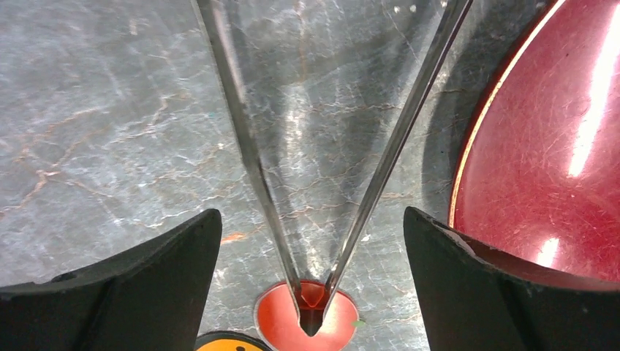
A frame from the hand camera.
Question: Give the depth of the spot at 527,74 relative to the camera. (in cm)
Answer: about 14.8 centimeters

Question: Give the depth of the spot at 235,40 relative to the camera. (in cm)
Answer: about 15.5 centimeters

Question: Give the depth of the spot at 117,34 relative to the camera. (in cm)
Answer: about 15.9 centimeters

Question: Give the depth of the spot at 84,43 relative to the camera. (in cm)
Answer: about 16.2 centimeters

Question: Give the depth of the spot at 371,133 relative to the camera. (in cm)
Answer: about 17.2 centimeters

Question: Give the depth of the spot at 202,74 relative to the camera. (in cm)
Answer: about 16.5 centimeters

Question: the depth at the spot at 145,234? (in cm)
Answer: about 21.8 centimeters

